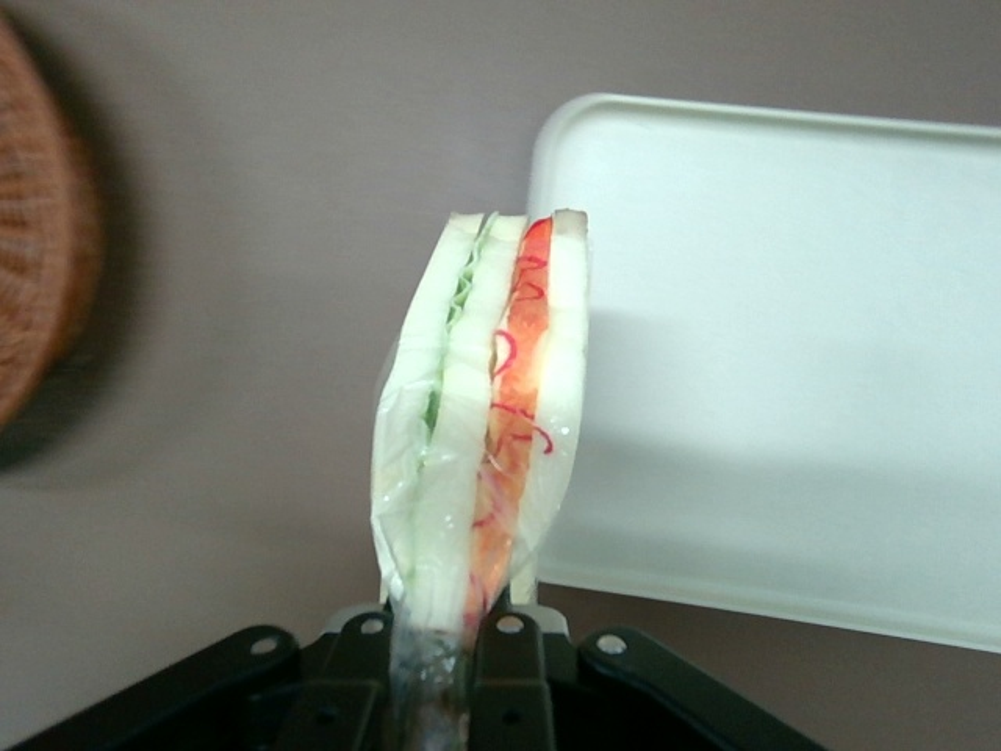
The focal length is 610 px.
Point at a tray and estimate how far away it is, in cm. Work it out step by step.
Location: (782, 360)
Edge pixels: (764, 110), (764, 614)
Size in the image = 614 − 110 = 504 px
Actual size ≈ 27.0 cm
Depth = focal length × actual size / size in the image = 610 × 27.0 / 504 = 32.7 cm
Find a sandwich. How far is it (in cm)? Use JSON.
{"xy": [485, 413], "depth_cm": 13.5}
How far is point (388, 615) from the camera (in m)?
0.121
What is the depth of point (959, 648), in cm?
33.0
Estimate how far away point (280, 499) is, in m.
0.366
